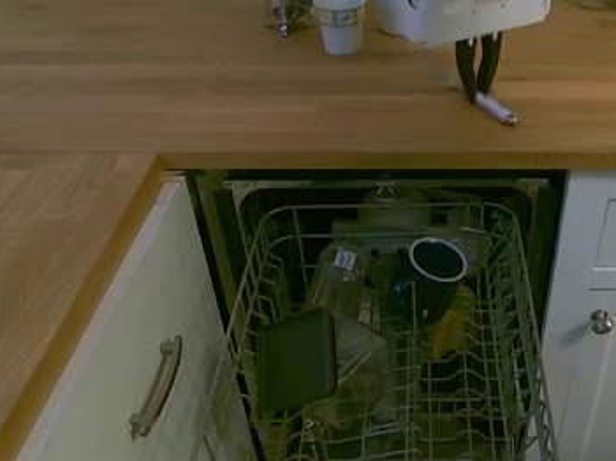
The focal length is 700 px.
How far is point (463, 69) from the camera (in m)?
0.93
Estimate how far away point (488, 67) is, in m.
0.94
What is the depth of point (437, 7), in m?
0.85
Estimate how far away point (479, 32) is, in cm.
89.6
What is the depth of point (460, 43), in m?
0.90
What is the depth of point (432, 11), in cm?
84.7
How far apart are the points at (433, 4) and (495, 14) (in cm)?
9.4
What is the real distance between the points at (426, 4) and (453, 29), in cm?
5.3
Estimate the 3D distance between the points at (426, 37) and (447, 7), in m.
0.04
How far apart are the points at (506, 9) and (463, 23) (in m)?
0.06
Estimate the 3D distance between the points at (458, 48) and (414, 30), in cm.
7.9
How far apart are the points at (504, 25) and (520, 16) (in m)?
0.03
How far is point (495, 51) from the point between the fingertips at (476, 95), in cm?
6.8
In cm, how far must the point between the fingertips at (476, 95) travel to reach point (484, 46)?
7.1
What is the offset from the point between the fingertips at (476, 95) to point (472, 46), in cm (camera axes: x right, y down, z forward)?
-1.0, -5.3, -6.1
